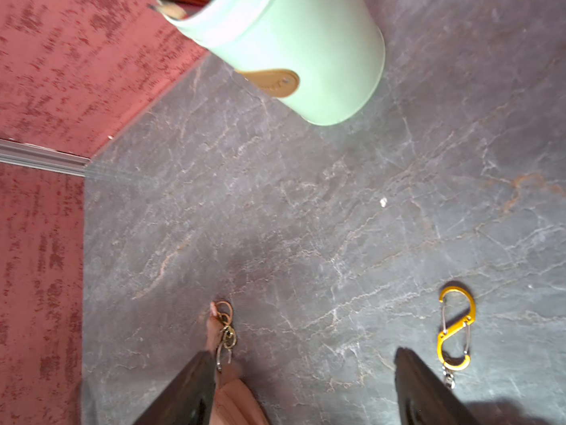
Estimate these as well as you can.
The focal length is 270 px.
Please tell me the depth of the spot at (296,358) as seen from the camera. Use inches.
around 10.7 in
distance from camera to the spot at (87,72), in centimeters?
around 46.1 cm
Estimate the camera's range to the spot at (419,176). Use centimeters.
around 21.6 cm
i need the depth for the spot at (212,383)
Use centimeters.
around 9.7 cm
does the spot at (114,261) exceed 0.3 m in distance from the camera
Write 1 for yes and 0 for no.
1
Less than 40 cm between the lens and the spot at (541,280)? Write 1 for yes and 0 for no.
1
